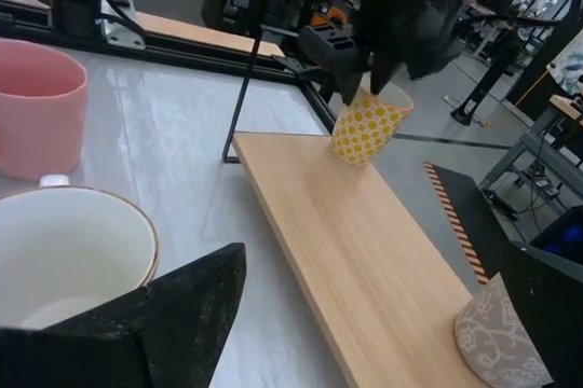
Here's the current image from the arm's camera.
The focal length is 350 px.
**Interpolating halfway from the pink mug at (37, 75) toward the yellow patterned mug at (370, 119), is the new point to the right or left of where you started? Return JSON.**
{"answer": "right"}

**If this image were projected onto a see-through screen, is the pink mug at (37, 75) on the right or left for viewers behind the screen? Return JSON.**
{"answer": "right"}

